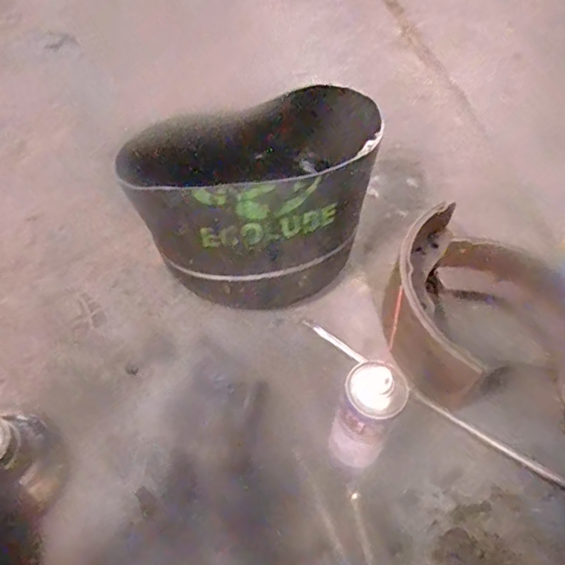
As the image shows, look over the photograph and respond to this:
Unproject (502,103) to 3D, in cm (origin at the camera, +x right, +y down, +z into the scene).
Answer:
(45.4, -37.0, 112.6)

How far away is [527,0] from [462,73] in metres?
0.39

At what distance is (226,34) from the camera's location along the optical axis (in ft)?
4.35

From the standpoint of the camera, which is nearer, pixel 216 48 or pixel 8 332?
pixel 8 332

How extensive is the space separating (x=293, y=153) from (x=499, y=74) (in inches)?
26.24

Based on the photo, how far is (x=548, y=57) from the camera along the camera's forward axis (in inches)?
47.56

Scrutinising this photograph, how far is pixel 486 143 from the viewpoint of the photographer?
1.04 m

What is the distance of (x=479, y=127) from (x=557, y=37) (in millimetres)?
410

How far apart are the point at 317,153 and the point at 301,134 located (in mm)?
37

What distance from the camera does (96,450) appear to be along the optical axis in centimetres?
67.6

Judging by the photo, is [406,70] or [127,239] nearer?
[127,239]

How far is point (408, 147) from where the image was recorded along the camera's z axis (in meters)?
1.01

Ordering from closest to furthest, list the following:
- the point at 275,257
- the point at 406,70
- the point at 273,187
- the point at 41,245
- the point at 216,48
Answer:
the point at 273,187 < the point at 275,257 < the point at 41,245 < the point at 406,70 < the point at 216,48

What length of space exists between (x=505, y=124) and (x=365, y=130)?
0.47 meters

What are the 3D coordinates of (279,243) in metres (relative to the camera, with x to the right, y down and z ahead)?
(-0.005, -0.052, 0.712)

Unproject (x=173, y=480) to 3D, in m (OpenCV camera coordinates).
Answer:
(-0.138, 0.252, 0.672)

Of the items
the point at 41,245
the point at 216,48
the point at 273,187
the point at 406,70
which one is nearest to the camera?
the point at 273,187

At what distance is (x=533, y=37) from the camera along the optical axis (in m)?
1.28

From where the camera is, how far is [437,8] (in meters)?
1.35

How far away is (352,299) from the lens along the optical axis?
0.82 m

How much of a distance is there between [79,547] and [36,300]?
376 mm

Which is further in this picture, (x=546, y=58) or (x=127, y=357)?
(x=546, y=58)

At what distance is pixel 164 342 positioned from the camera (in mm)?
777
